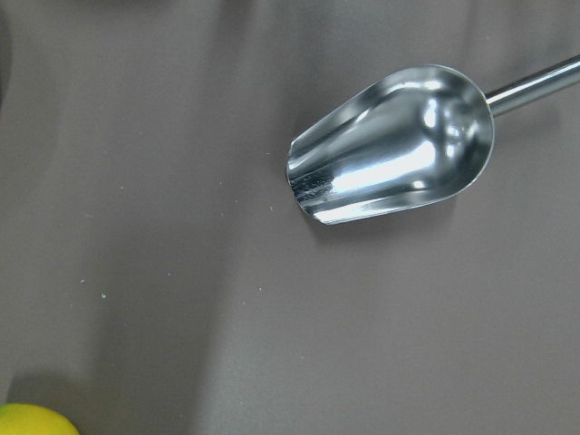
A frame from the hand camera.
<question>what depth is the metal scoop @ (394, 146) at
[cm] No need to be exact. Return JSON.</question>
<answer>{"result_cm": 30}</answer>
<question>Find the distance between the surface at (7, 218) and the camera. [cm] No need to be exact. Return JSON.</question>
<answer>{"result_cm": 32}</answer>
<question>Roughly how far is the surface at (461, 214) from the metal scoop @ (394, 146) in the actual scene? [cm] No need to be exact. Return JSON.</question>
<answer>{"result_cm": 8}</answer>
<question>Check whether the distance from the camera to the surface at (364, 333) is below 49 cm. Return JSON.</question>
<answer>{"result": true}</answer>
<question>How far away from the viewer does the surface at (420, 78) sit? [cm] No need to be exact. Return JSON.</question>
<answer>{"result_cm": 30}</answer>
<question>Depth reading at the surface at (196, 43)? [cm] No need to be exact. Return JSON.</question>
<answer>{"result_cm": 33}</answer>
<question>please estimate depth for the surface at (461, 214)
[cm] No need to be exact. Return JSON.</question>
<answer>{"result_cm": 33}</answer>
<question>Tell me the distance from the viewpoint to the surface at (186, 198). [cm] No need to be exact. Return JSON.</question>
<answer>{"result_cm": 32}</answer>
